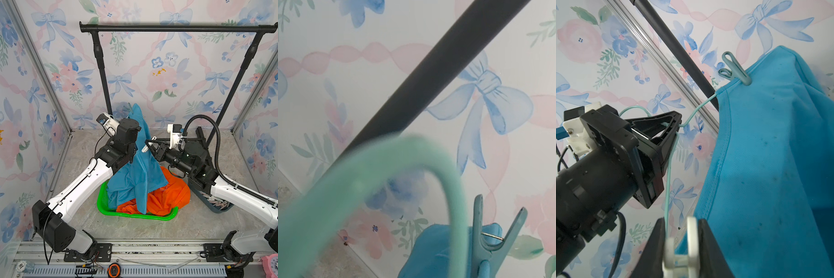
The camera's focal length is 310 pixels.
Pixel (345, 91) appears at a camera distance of 0.497 m.
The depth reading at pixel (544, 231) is 0.450 m.
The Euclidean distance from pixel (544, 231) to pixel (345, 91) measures 0.371 m.
